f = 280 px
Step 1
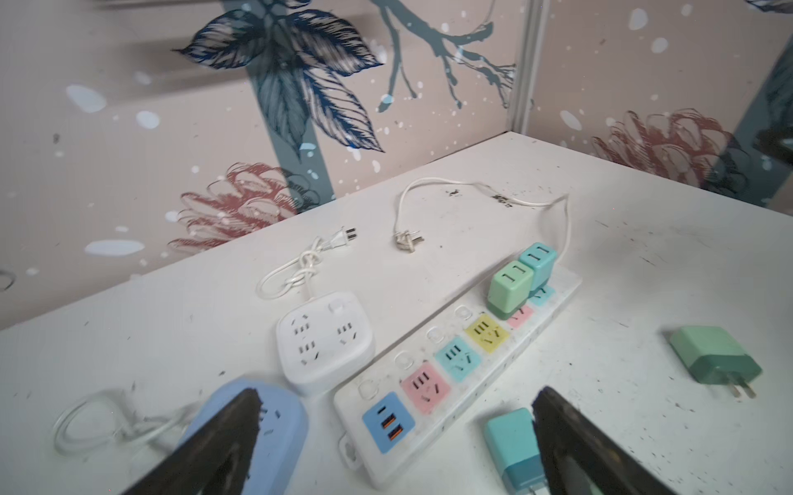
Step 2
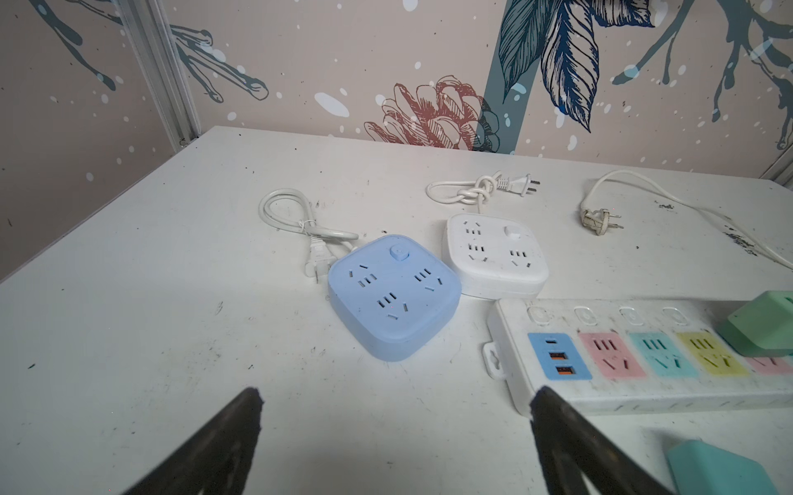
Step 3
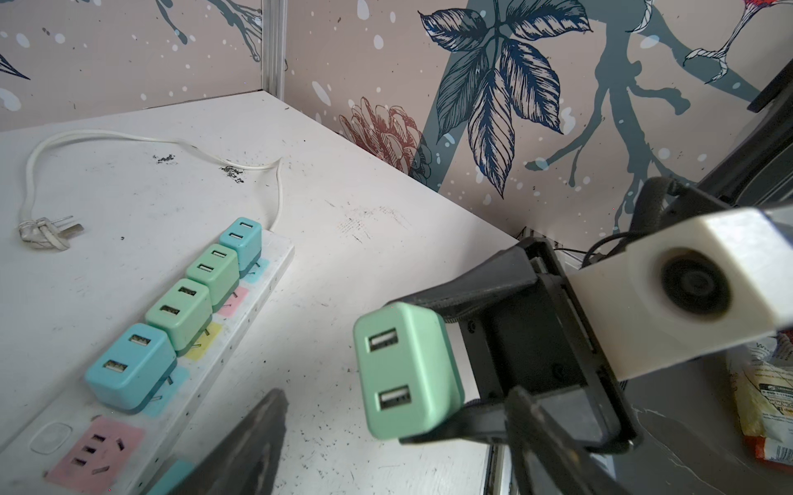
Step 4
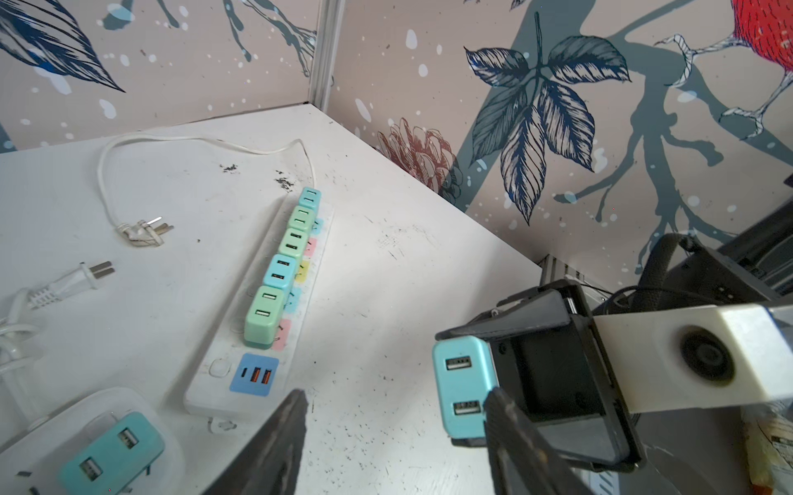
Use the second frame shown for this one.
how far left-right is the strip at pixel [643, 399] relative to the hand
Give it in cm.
16.6 cm right
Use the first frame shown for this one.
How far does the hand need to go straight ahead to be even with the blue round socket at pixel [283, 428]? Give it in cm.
8.6 cm
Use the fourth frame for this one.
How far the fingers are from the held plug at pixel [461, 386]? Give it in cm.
5.2 cm
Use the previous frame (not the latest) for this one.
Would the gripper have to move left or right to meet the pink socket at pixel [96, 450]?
left
